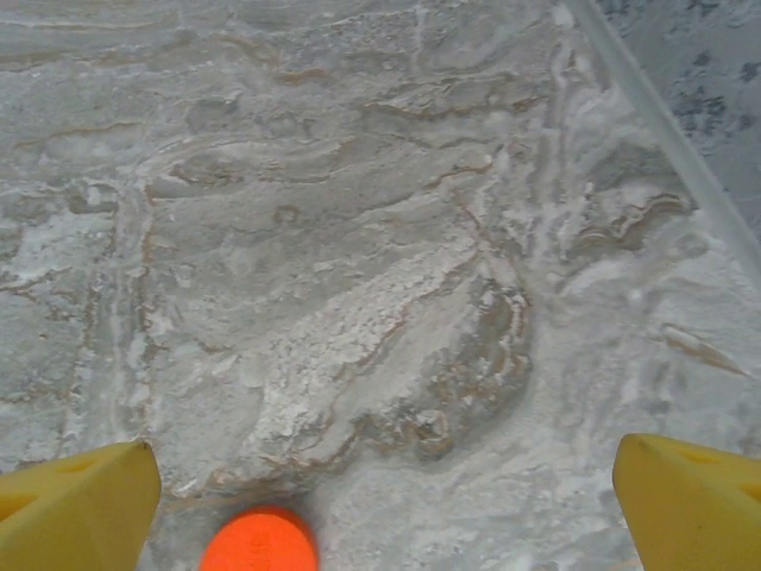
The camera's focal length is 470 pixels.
Starting from the current fingertip position, how should the arm move in the gripper frame to reach the orange cap at (268, 538)? Answer in mm. Return JSON. Use signs: + is right and up and forward. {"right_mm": -50, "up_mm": -111, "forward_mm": 64}
